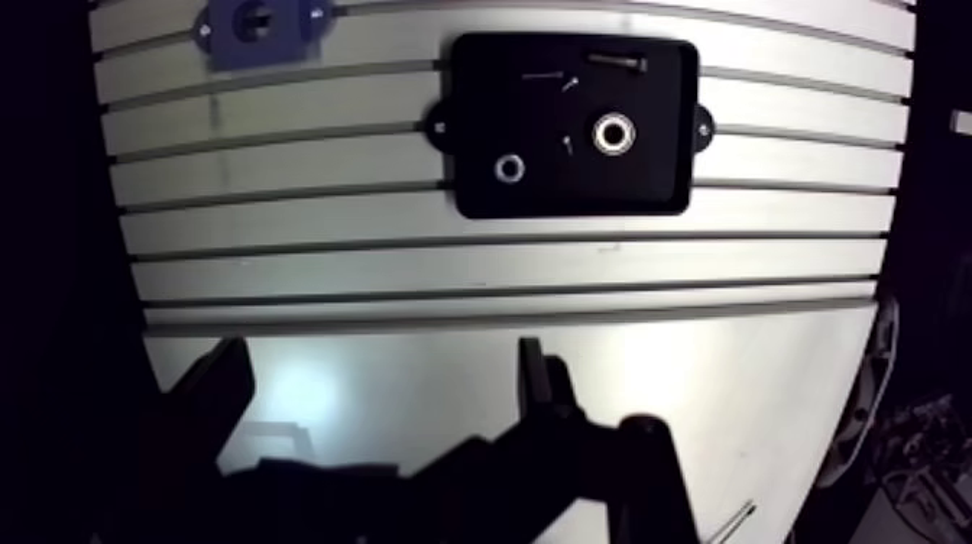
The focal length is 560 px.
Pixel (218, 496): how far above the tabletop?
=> It's 383 mm up.
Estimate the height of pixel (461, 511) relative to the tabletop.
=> It's 385 mm up.
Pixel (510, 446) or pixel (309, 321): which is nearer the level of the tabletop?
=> Pixel (309, 321) is lower.
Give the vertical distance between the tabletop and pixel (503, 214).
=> It's 15 mm up.
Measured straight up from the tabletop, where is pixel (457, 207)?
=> Its height is 16 mm.
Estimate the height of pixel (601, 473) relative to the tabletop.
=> It's 358 mm up.
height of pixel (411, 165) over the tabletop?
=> Its height is 0 mm.
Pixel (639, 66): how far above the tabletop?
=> It's 21 mm up.
